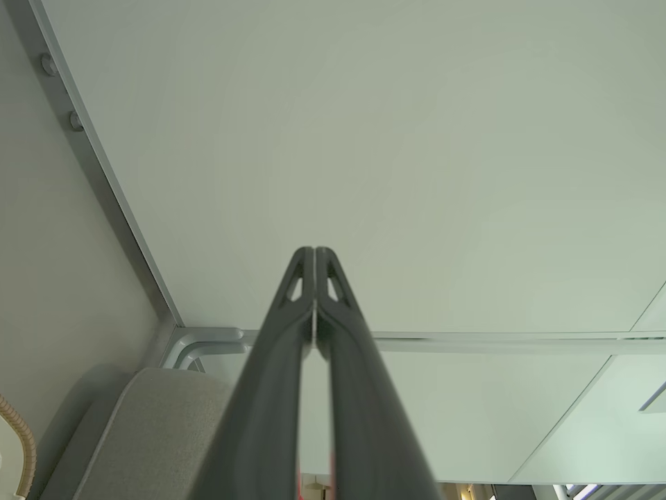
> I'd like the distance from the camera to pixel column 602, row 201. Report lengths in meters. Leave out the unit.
0.59
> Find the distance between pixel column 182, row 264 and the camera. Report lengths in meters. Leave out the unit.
0.72
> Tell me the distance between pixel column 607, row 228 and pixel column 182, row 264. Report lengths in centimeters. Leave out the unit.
82
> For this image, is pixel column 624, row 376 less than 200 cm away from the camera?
Yep
